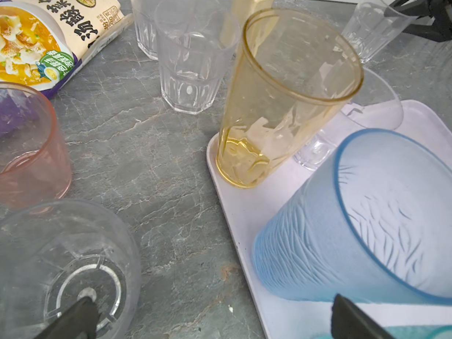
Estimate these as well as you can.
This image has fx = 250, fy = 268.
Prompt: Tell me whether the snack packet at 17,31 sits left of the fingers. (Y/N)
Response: Y

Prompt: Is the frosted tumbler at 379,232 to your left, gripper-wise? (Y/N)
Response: N

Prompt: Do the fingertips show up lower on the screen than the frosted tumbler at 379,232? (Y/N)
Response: Y

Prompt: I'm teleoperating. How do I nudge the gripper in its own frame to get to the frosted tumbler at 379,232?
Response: Right: 11.9 cm / down: 3.0 cm / forward: 7.5 cm

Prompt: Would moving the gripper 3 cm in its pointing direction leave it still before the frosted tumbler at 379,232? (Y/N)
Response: Y

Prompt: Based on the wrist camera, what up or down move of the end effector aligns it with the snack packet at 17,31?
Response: Up: 9.1 cm

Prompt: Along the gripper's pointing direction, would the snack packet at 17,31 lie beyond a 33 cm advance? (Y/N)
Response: N

